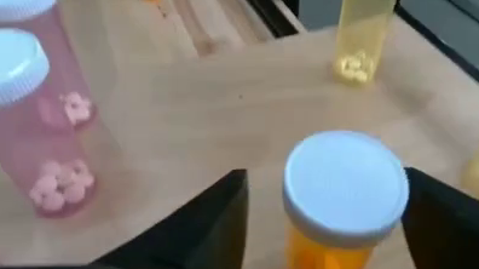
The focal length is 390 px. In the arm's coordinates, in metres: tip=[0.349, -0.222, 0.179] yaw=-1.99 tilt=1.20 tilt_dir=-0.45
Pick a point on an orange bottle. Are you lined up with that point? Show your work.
Orange bottle: pixel (335, 232)
Going straight down, the gripper lands at: (329, 182)
Offset right in the picture: about -0.003 m
Offset up in the picture: about -0.028 m
Picture right, in the arm's axes = (cos(yaw), sin(yaw)) = (cos(-1.99), sin(-1.99)) = (-0.407, -0.913)
Picture up, in the arm's axes = (-sin(yaw), cos(yaw)) = (0.913, -0.407)
Move = offset right * picture right + offset up * picture up = -0.003 * (-0.407, -0.913) + (-0.028) * (0.913, -0.407) = (-0.024, 0.014) m
Target = tip + move = (0.349, -0.222) + (-0.024, 0.014) = (0.325, -0.208) m
Distance to move = sqrt((-0.024)^2 + 0.014^2) = 0.028 m
Lined up (within 0.02 m)? 0.028 >= 0.02, so no
